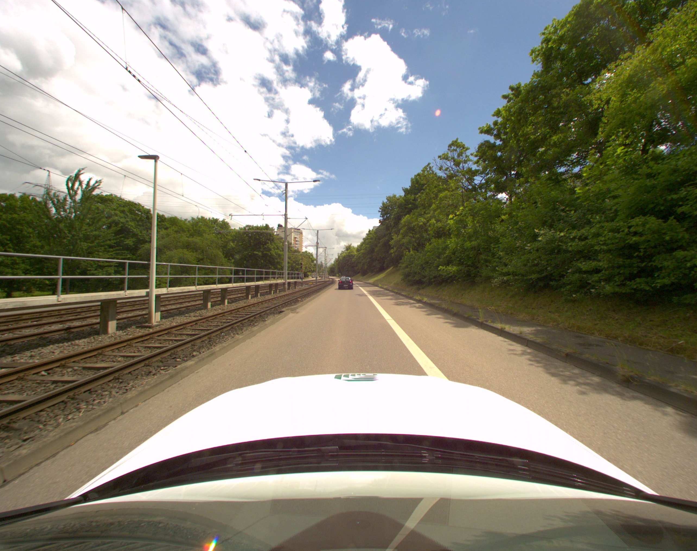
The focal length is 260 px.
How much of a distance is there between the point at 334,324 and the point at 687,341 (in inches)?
287

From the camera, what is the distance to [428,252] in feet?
75.6

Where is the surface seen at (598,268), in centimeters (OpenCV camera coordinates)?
(651, -18, 675)

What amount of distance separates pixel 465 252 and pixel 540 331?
831 cm

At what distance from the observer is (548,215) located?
837 centimetres

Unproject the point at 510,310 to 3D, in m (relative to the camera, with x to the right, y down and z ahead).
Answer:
(5.54, 1.17, 8.93)

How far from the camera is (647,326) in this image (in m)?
5.10

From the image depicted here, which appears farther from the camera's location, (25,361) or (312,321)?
(312,321)

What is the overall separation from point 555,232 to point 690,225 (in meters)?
3.04

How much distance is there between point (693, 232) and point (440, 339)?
16.4 feet

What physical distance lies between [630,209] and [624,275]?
5.53 feet

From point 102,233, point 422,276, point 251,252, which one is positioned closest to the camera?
point 422,276

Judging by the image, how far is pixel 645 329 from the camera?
16.4ft

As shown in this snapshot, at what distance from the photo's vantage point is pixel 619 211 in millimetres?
5747

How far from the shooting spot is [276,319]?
8927 millimetres

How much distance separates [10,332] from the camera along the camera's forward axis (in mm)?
7441

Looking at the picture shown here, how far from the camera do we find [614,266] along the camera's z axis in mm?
6023

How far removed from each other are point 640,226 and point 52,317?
1752 centimetres

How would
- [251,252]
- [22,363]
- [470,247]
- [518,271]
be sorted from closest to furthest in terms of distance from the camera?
[22,363], [518,271], [470,247], [251,252]

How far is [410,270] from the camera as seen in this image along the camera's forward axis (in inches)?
935

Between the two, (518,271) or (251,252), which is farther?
(251,252)

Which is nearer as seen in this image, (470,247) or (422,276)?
(470,247)

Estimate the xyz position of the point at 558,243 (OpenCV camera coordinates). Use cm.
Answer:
(617, -93, 762)
